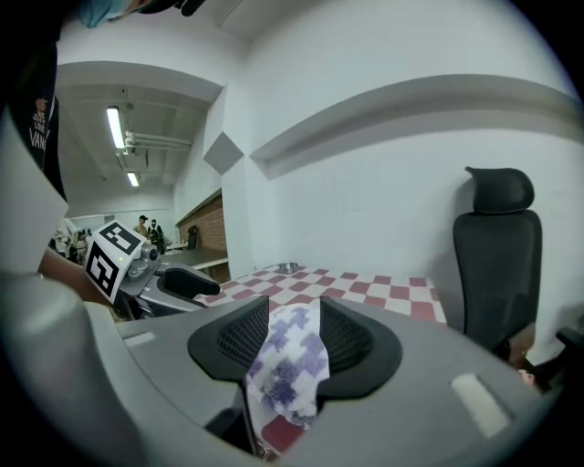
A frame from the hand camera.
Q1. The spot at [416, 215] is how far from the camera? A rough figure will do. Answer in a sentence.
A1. The spot at [416, 215] is at a depth of 45cm.

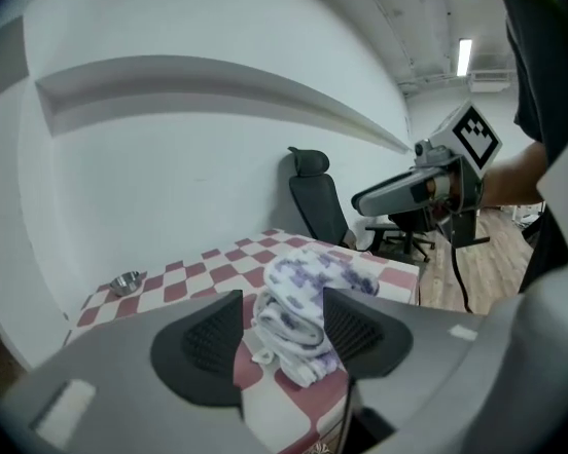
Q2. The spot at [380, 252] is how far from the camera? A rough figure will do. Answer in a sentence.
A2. The spot at [380, 252] is at a depth of 98cm.

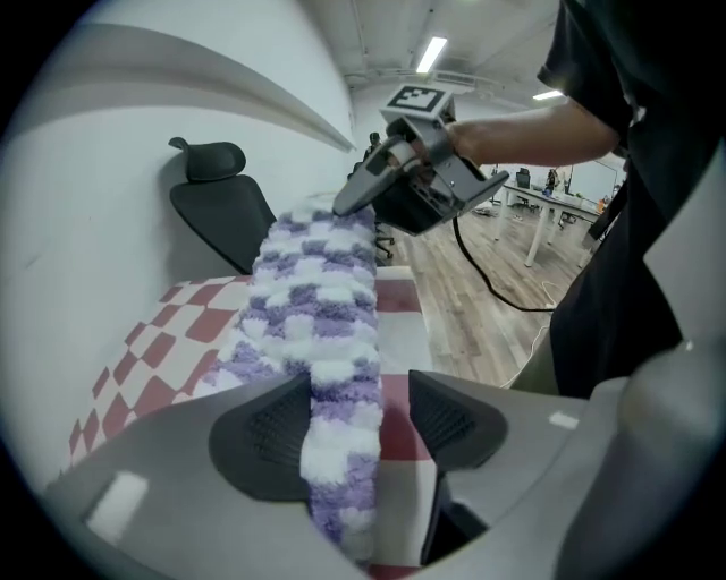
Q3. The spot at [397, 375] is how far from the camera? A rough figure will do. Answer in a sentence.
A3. The spot at [397, 375] is at a depth of 13cm.

